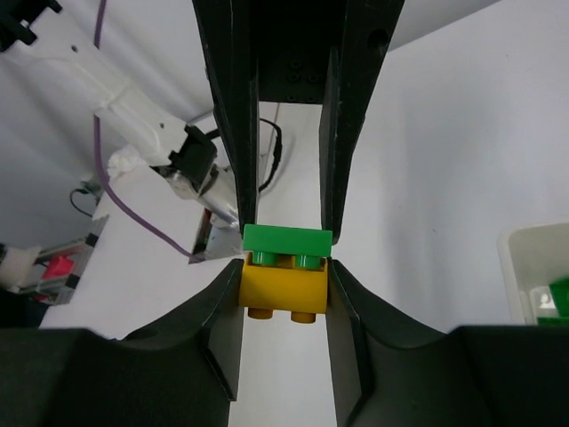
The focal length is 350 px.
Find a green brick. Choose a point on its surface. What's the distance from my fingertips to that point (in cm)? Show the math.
Where the fingertips would meet: at (284, 268), depth ≈ 14.9 cm
Green brick: at (287, 240), depth ≈ 12.5 cm
Forward = object depth − fingertip depth = 12.5 − 14.9 = -2.4 cm
Right of the fingertips ≈ 0.2 cm
Down from the fingertips ≈ -1.3 cm
Total distance = √(forward² + right² + down²) = √((-2.4)² + 0.2² + (-1.3)²) = 2.7 cm
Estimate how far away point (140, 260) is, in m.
0.694
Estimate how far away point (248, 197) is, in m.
0.141
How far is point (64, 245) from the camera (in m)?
0.896
